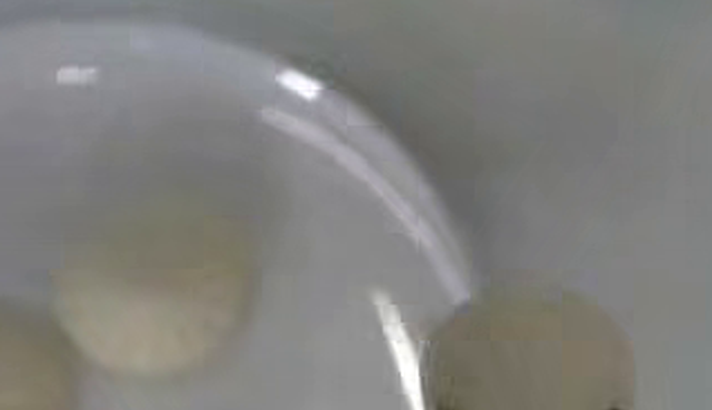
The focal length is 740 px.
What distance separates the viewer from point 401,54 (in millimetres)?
391

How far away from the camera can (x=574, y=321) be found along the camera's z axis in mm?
224

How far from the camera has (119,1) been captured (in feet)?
1.213

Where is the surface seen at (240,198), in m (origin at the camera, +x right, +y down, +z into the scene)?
(-0.052, -0.003, 0.365)

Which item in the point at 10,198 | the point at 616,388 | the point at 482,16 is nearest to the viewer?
the point at 616,388

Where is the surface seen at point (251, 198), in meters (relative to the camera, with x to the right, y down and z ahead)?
(-0.047, -0.003, 0.366)

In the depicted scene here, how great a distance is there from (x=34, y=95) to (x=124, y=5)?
0.192 feet

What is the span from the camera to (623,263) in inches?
16.09

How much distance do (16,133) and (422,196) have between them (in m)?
0.178

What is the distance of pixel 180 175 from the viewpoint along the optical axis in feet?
1.185

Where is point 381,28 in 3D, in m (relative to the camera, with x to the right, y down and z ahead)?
(0.015, -0.090, 0.391)

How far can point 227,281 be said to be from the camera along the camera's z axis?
364 mm

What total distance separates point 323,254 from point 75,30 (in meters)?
0.144

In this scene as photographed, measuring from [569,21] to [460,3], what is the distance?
0.065 m

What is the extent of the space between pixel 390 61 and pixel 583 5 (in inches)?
4.68

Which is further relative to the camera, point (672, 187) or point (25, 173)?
point (672, 187)

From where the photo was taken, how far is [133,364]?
1.163 ft

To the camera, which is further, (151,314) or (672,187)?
(672,187)

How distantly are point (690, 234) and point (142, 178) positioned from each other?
0.991ft

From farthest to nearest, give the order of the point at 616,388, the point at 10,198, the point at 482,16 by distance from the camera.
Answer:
1. the point at 482,16
2. the point at 10,198
3. the point at 616,388

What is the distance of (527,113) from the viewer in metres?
0.403

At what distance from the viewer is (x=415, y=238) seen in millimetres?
368

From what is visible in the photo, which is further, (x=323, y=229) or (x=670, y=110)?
(x=670, y=110)
